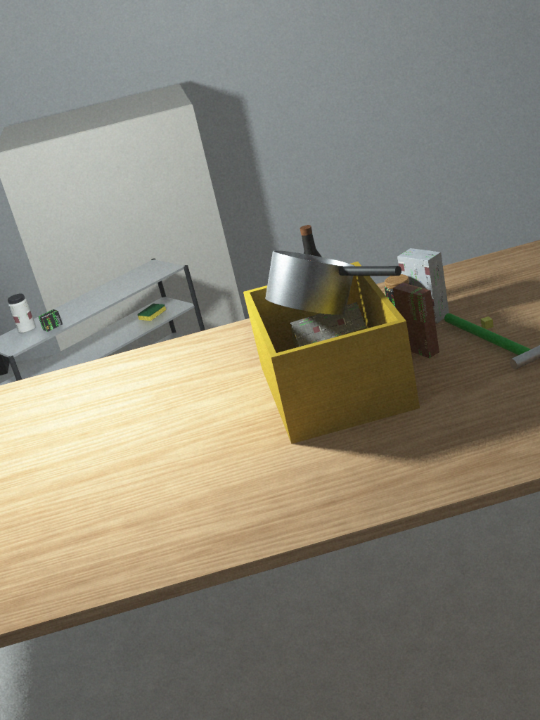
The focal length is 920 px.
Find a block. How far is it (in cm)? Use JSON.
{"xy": [486, 323], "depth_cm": 233.0}
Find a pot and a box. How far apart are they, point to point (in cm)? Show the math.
Pot: pixel (316, 281), depth ~ 210.6 cm
Box: pixel (418, 318), depth ~ 223.2 cm
Offset across the image ~ 26.5 cm
Depth offset = 223.2 - 210.6 = 12.6 cm
Straight-line distance = sqrt(offset across the image**2 + depth offset**2) = sqrt(26.5**2 + 12.6**2) = 29.3 cm
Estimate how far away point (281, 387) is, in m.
1.987
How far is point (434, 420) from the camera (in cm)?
201.4
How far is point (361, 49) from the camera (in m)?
4.410
